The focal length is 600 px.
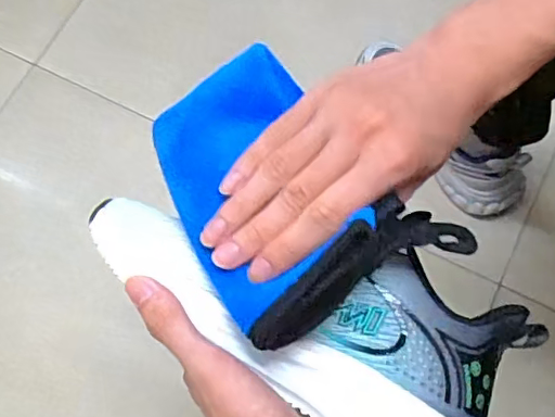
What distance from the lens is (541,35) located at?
332 millimetres

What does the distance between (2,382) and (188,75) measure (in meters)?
0.551

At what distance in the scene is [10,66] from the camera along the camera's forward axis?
995 millimetres

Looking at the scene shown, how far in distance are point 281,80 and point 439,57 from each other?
0.286 feet

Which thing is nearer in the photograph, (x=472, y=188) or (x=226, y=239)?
(x=226, y=239)

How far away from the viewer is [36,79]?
3.226 feet

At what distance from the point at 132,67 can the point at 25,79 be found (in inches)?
7.05

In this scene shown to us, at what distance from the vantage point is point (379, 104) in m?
0.308

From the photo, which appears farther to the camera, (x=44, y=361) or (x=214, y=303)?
(x=44, y=361)

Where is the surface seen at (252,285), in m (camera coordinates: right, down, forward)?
(-0.013, 0.039, 0.309)

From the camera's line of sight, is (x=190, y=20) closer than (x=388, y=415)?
No

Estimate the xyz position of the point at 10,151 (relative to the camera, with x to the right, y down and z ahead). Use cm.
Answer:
(-43.0, -9.2, 95.7)

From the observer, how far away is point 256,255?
30.7cm

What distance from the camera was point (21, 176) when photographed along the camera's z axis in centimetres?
94.0

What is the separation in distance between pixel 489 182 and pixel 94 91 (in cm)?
62.1

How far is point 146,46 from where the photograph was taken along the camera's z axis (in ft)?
3.327

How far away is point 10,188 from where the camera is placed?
3.063ft

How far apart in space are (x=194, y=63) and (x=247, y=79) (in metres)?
0.725

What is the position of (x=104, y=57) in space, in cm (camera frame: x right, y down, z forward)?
(-28.5, -24.9, 98.5)

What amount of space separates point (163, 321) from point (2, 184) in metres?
0.738

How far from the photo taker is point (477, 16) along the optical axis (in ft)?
1.123

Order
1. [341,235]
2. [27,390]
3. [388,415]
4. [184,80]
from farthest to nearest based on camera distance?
1. [184,80]
2. [27,390]
3. [388,415]
4. [341,235]

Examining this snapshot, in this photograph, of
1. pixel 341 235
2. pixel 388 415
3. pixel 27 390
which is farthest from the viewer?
pixel 27 390
